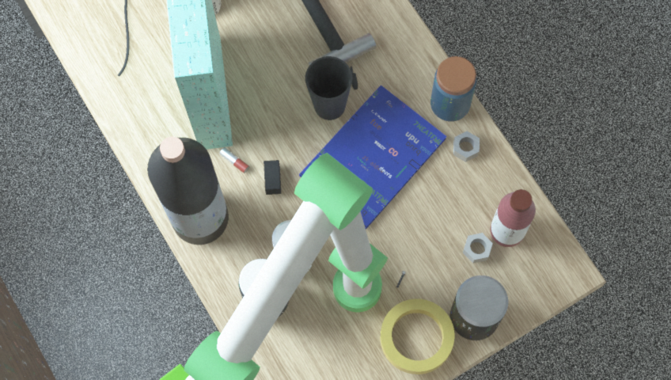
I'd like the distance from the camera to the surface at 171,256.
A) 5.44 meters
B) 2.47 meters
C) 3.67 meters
B
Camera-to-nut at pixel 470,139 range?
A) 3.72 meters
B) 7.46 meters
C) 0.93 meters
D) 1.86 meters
D
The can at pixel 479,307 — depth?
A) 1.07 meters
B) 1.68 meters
B
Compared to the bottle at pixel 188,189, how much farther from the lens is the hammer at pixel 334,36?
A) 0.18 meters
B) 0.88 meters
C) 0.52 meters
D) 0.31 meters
D
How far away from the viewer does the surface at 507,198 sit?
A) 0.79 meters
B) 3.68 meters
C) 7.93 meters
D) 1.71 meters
D
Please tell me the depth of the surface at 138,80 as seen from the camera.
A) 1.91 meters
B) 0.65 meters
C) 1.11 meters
A
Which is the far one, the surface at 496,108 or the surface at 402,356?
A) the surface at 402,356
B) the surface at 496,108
B
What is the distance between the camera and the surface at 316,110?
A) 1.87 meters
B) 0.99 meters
A
